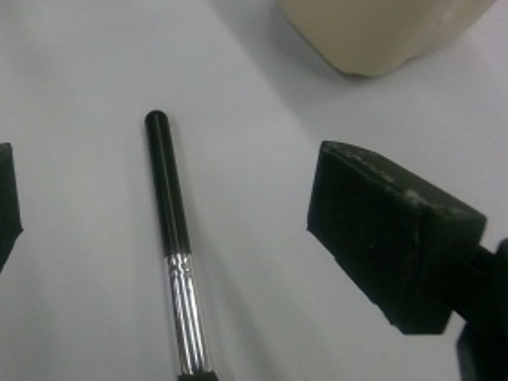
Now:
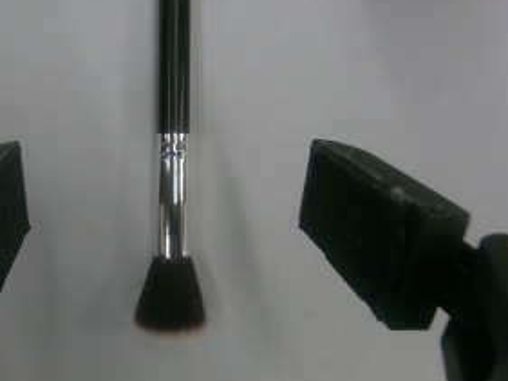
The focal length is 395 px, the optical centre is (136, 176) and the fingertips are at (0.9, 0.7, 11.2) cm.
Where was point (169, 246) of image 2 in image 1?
[190, 361]
